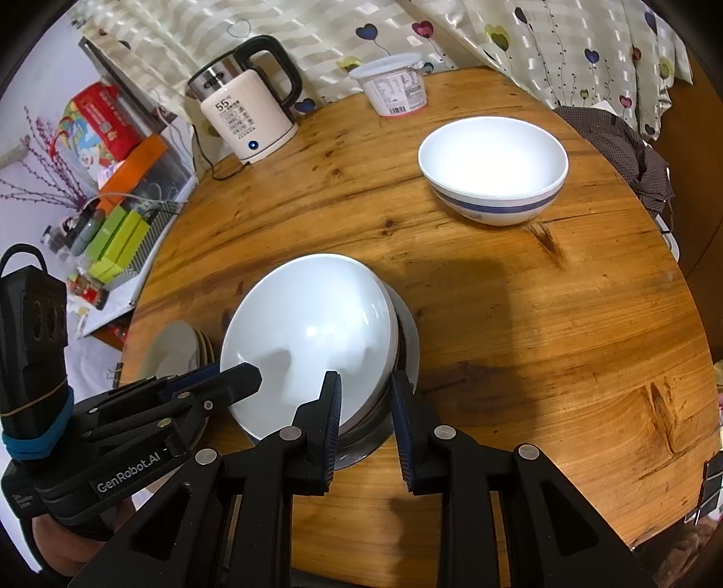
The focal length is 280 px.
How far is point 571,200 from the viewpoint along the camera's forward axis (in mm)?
180

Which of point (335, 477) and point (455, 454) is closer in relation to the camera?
point (455, 454)

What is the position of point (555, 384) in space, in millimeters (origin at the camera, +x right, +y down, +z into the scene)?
(116, 46, 133)

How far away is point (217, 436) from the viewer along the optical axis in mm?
209

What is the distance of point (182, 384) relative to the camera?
0.14 metres

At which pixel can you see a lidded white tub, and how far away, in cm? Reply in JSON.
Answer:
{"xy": [398, 88], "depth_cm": 30.6}

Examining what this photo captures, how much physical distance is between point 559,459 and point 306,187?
379mm

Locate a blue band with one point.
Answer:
(497, 209)

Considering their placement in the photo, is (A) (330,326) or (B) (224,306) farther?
(B) (224,306)

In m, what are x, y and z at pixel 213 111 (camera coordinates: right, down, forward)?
(-0.274, -0.363, 0.368)

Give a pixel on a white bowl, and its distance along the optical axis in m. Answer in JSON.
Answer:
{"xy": [312, 326], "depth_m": 0.184}

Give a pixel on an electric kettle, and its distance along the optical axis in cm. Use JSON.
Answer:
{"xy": [246, 118], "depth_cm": 39.5}

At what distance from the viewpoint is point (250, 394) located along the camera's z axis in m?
0.14

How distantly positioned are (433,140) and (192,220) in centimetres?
49.1

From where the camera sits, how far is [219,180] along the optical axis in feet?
1.65

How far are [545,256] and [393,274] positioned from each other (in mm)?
121

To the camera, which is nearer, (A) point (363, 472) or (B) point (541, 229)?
(A) point (363, 472)

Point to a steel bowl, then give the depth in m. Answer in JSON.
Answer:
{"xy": [409, 344], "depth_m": 0.141}

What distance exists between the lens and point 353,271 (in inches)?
6.20

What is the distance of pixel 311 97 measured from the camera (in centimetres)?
49.7

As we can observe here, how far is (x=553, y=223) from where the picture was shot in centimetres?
17.9

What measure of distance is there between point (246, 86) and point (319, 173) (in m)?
0.26
